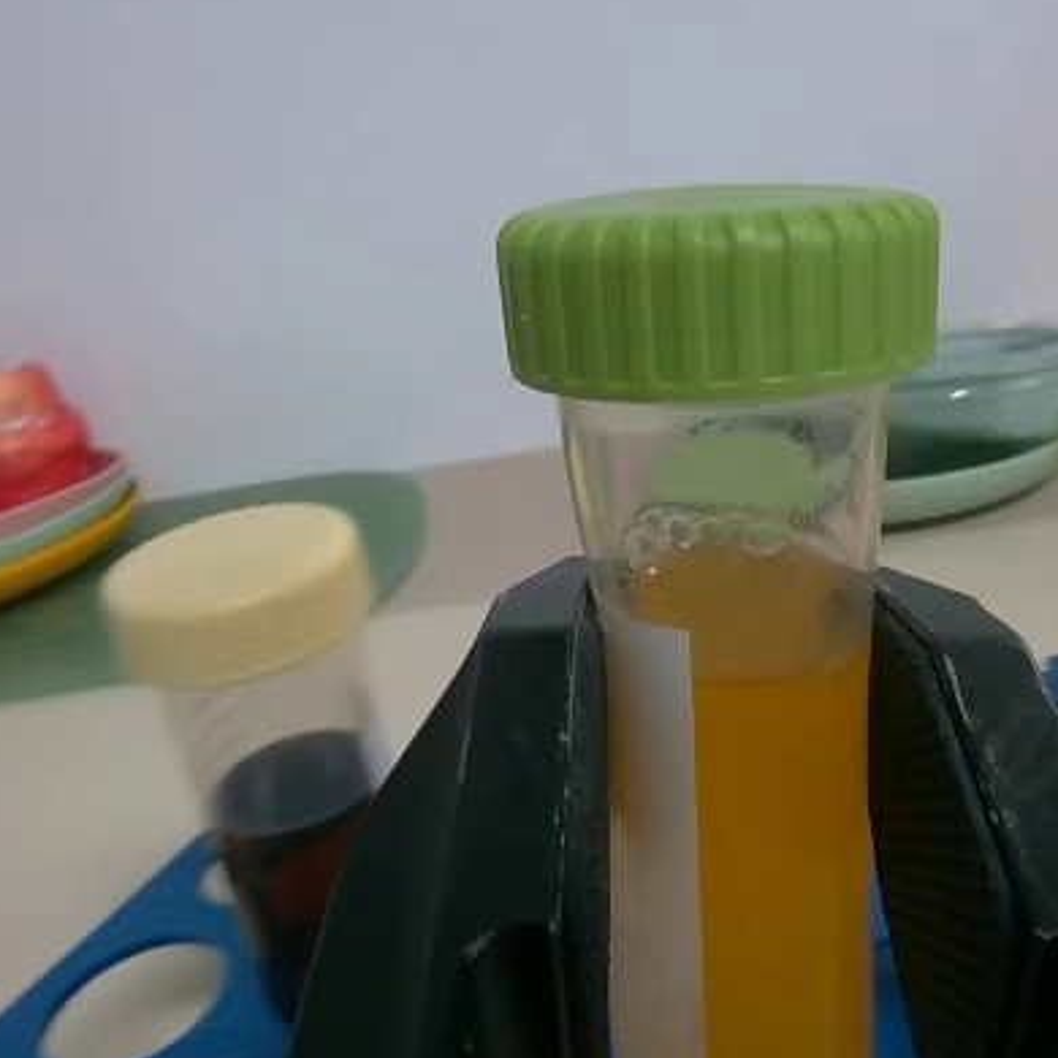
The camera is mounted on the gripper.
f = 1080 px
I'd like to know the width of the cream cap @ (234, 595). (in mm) 36
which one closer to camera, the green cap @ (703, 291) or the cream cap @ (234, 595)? green cap
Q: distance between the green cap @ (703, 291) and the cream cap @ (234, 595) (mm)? 99
